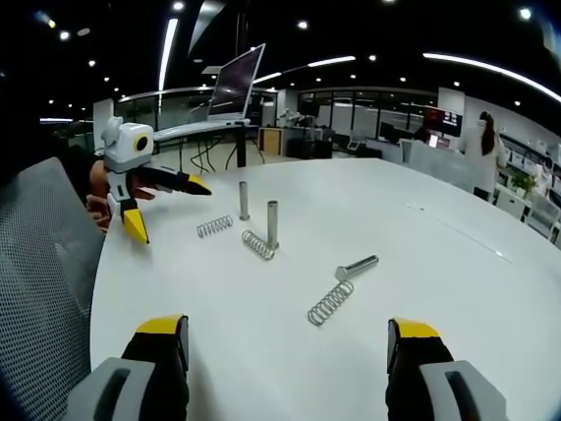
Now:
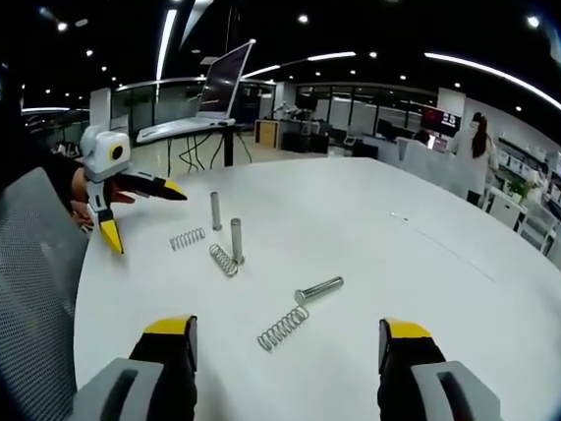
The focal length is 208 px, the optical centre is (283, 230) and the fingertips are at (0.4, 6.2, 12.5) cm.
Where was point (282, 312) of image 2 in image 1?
[325, 289]
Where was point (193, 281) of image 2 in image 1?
[226, 266]
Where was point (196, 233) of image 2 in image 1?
[224, 220]
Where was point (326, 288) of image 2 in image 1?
[366, 265]
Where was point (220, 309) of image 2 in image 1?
[257, 292]
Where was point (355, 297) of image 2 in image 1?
[387, 277]
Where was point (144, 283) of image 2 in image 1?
[171, 273]
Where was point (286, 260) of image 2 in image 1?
[319, 243]
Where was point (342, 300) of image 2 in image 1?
[378, 279]
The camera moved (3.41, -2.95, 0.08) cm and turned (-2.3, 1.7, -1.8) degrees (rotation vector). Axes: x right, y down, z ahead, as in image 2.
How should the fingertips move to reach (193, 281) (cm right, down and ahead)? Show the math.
In image 1: (226, 266)
Lens distortion: too large to triangulate
Estimated depth ≈ 21.6 cm
Right of the camera ≈ -10.3 cm
Down from the camera ≈ 5.8 cm
Offset = (right, down, depth) - fingertips = (-10.3, 5.8, 21.6) - (0.4, 6.2, 12.5) = (-10.7, -0.4, 9.1) cm
Between the fingers? no
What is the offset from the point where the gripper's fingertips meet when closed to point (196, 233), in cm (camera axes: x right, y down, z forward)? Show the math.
In image 1: (224, 220)
Lens distortion: too large to triangulate
Estimated depth ≈ 29.9 cm
Right of the camera ≈ -13.3 cm
Down from the camera ≈ 0.5 cm
Offset = (right, down, depth) - fingertips = (-13.3, 0.5, 29.9) - (0.4, 6.2, 12.5) = (-13.7, -5.7, 17.4) cm
Between the fingers? no
